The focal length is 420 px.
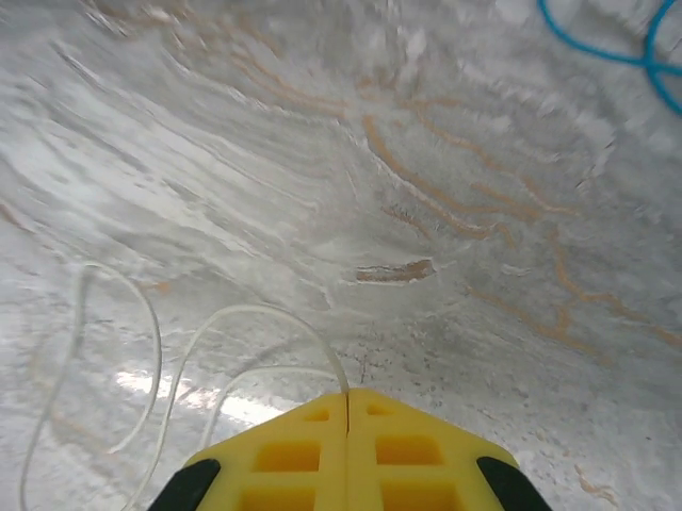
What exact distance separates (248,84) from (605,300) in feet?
0.427

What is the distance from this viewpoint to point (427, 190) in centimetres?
12.9

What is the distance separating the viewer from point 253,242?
0.444 ft

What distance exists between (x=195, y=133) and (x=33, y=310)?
0.276 feet

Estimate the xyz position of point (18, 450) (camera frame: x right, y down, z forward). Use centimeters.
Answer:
(-11.4, 6.9, 14.5)

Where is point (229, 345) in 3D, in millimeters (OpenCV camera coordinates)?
(-37, 29, 137)

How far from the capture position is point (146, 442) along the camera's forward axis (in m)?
0.140

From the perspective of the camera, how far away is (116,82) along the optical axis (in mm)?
139

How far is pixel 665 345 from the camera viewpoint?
123 millimetres

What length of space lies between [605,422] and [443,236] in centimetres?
7.5

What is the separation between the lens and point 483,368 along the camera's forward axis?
0.423 ft

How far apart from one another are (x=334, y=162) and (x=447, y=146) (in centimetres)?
3.5

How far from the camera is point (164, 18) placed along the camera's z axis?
0.136 metres

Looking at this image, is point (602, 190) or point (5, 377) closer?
point (602, 190)

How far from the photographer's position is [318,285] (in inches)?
5.25
